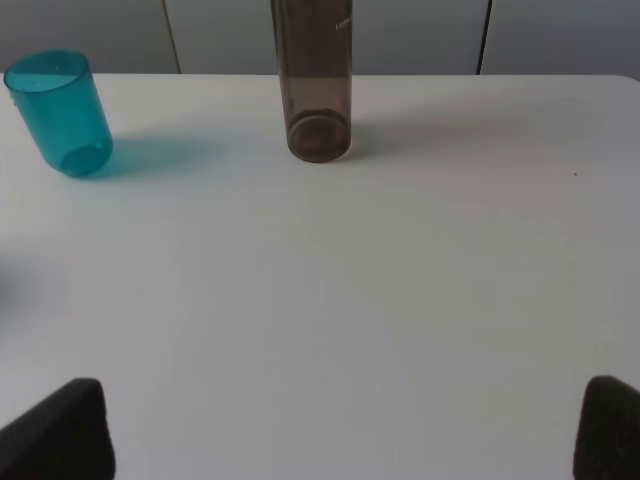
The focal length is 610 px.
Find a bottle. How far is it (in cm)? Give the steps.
Pixel: (314, 86)
Edge pixels: (280, 81), (351, 81)
Size in pixels = 351 - 280 = 71 px
Real size ≈ 5.4 cm
Distance = focal length * real size / size in pixels = 610 * 5.4 / 71 = 46.4 cm
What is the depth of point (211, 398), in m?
0.340
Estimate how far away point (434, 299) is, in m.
0.386
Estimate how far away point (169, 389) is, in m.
0.346
